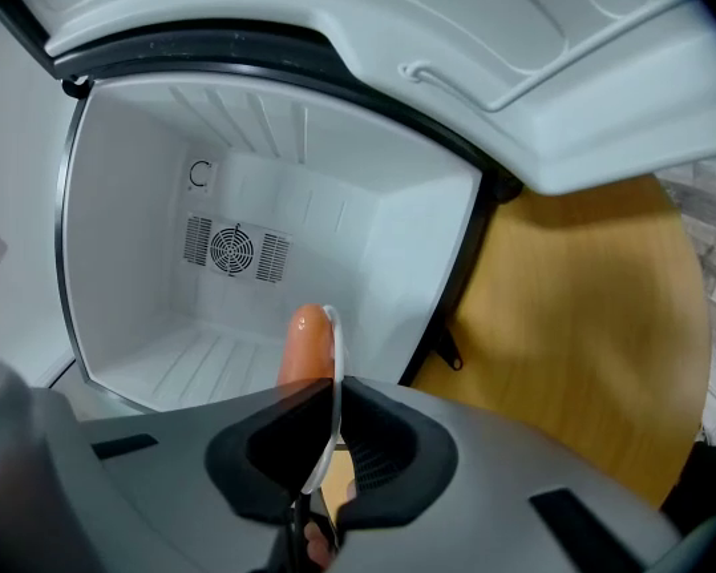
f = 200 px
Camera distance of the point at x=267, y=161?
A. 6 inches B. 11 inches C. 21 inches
B. 11 inches
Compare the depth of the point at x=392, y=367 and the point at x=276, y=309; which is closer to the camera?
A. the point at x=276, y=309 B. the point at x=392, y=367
B. the point at x=392, y=367
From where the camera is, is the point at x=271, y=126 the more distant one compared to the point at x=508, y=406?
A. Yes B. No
A. Yes
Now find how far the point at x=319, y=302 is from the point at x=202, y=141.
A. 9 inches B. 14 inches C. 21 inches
B. 14 inches
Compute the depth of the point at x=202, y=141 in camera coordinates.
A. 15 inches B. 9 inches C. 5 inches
B. 9 inches
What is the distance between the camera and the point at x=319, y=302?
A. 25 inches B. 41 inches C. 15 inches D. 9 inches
C. 15 inches
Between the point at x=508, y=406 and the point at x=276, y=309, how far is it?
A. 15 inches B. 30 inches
A. 15 inches
